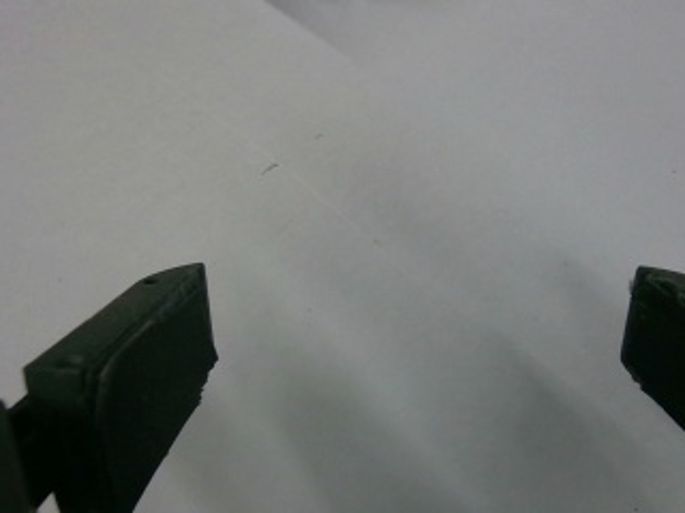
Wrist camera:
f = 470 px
Let me know the depth of the surface at (206, 103). I need it in mm. Format: JSON
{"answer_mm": 164}
If I drew a straight line from the surface at (148, 304) to the surface at (198, 278), how long would it be? I need it in mm. Format: JSON
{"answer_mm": 13}
Distance between the surface at (219, 343) and the surface at (206, 103) please
I need it in mm. Format: JSON
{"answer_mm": 85}
does the surface at (482, 69) sit further than 300 mm away from the lens
Format: JSON
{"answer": false}
